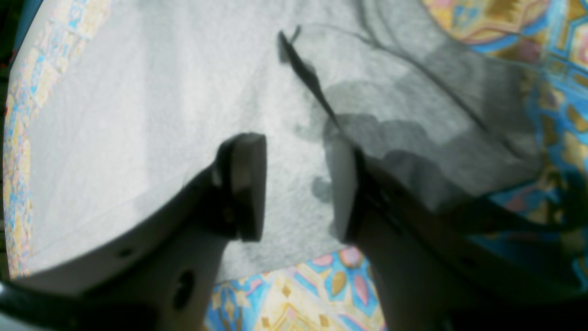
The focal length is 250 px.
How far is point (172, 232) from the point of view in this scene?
0.063 m

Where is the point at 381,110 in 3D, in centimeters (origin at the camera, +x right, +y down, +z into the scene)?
(5.7, -3.6, 16.4)

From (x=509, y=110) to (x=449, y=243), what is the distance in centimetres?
11.5

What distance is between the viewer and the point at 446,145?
0.145 meters

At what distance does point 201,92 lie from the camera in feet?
0.848

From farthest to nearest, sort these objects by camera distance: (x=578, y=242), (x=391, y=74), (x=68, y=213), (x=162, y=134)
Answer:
(x=68, y=213) → (x=162, y=134) → (x=391, y=74) → (x=578, y=242)

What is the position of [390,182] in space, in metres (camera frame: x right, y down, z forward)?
(0.032, 0.006, 0.084)

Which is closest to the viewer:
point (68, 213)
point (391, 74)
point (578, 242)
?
point (578, 242)

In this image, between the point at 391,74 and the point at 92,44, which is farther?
the point at 92,44

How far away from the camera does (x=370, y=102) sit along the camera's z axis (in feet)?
0.554

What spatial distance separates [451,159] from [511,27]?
0.077 metres

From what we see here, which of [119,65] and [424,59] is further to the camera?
[119,65]

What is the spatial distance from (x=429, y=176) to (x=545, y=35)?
91mm

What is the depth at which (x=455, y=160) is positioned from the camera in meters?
0.142

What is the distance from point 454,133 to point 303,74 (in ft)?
0.369

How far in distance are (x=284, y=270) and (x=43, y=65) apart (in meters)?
0.725

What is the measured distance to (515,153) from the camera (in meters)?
0.129

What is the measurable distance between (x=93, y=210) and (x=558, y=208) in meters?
0.479

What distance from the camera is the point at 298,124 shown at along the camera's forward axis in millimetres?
196

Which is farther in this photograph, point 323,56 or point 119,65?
point 119,65

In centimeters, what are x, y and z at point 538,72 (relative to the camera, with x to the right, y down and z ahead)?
(12.5, -4.8, 12.7)

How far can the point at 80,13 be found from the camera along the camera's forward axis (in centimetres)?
45.7

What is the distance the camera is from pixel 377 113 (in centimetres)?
16.6
